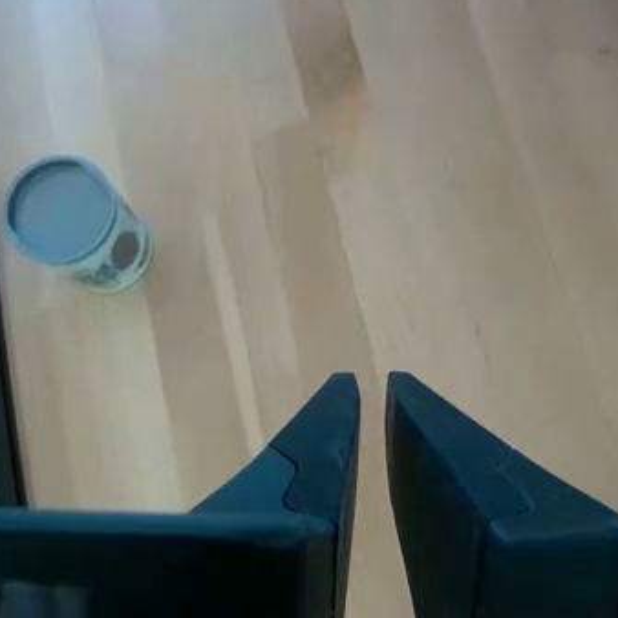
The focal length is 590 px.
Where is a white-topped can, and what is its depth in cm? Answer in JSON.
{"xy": [75, 225], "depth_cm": 34.0}
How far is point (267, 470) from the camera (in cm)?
6.8
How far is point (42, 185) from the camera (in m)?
0.34
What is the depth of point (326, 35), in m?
0.45
